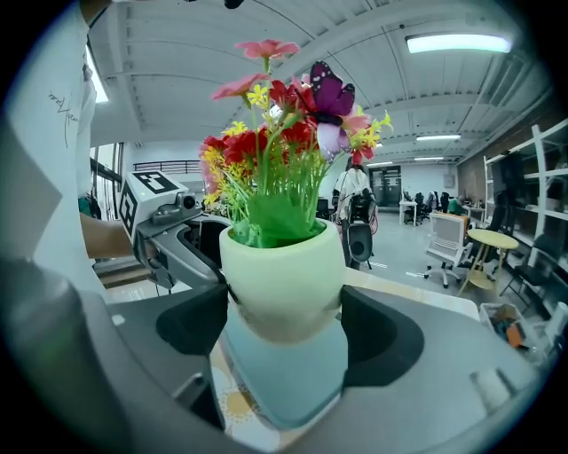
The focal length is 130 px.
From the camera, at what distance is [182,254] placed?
0.106 metres

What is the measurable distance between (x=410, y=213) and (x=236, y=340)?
20.183 feet

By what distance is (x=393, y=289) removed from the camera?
1.069 feet

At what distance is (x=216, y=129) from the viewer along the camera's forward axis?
2.752m

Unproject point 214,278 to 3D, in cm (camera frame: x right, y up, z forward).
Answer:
(-5.9, -4.7, 10.0)

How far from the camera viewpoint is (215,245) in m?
0.190

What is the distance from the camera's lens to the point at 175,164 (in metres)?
6.075

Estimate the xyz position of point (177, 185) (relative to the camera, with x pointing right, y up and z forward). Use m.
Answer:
(-0.163, 0.056, 0.169)

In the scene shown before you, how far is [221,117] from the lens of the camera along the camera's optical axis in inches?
90.36

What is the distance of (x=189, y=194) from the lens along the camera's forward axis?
0.544 feet

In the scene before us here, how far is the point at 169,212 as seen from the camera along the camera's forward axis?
5.32 inches

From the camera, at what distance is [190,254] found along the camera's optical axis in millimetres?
109

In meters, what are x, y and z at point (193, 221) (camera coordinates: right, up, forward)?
(-0.129, 0.002, 0.166)
